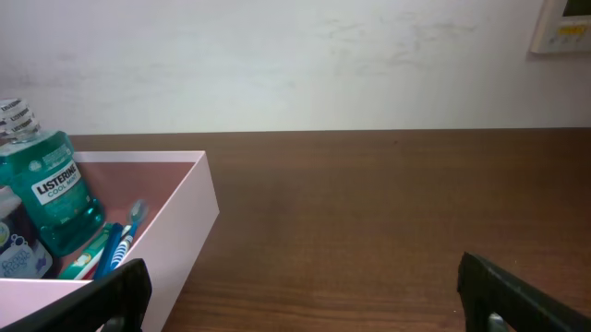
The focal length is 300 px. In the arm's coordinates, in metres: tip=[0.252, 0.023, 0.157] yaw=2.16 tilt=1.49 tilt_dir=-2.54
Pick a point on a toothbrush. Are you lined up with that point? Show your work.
Toothbrush: pixel (138, 212)
Going straight down, the gripper lands: below the picture
Gap right in the picture ≈ -0.214 m
Gap up in the picture ≈ 0.245 m
Picture right, in the arm's axes = (cos(yaw), sin(yaw)) = (cos(2.16), sin(2.16)) = (-0.556, 0.831)
Picture up, in the arm's axes = (-sin(yaw), cos(yaw)) = (-0.831, -0.556)
Move = gap right × picture right + gap up × picture up = -0.214 × (-0.556, 0.831) + 0.245 × (-0.831, -0.556) = (-0.085, -0.314) m
Goal = tip + move = (0.252, 0.023) + (-0.085, -0.314) = (0.167, -0.291) m
Length of the move = √((-0.085)² + (-0.314)²) = 0.325 m
Lined up (within 0.02 m)? 0.325 ≥ 0.02, so no
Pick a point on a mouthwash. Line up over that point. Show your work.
Mouthwash: pixel (40, 171)
Going straight down, the gripper lands: below the picture
Gap right in the picture ≈ -0.266 m
Gap up in the picture ≈ 0.194 m
Picture right, in the arm's axes = (cos(yaw), sin(yaw)) = (cos(2.16), sin(2.16)) = (-0.556, 0.831)
Picture up, in the arm's axes = (-sin(yaw), cos(yaw)) = (-0.831, -0.556)
Move = gap right × picture right + gap up × picture up = -0.266 × (-0.556, 0.831) + 0.194 × (-0.831, -0.556) = (-0.013, -0.329) m
Goal = tip + move = (0.252, 0.023) + (-0.013, -0.329) = (0.239, -0.306) m
Length of the move = √((-0.013)² + (-0.329)²) = 0.329 m
Lined up already (within 0.02 m)? 0.329 ≥ 0.02, so no
